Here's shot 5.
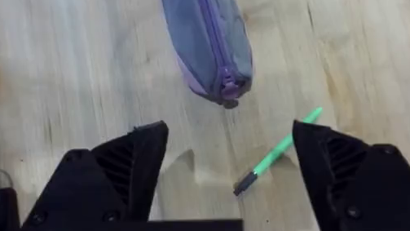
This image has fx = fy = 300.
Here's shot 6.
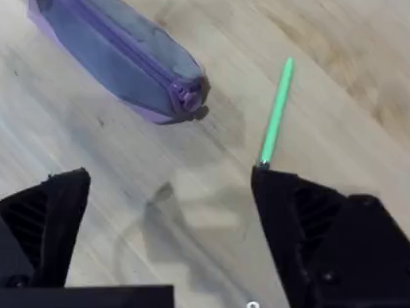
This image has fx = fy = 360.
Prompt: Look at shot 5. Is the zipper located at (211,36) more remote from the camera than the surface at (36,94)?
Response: no

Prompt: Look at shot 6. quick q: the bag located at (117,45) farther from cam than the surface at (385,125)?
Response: no

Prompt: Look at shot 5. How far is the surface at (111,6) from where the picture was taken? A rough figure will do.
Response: 375mm

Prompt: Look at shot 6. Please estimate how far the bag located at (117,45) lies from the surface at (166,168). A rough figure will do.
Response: 144mm

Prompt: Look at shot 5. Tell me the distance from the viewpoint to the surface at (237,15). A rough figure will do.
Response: 303mm

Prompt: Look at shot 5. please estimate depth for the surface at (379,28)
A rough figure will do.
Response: 364mm

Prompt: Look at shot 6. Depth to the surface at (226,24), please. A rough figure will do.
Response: 395mm

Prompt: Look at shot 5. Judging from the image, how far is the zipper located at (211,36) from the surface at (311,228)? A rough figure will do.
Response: 244mm

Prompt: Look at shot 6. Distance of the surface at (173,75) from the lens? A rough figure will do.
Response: 315mm

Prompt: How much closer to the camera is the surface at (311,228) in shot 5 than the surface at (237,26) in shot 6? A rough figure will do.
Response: 55mm

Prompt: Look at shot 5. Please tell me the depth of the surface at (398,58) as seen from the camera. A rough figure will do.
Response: 359mm

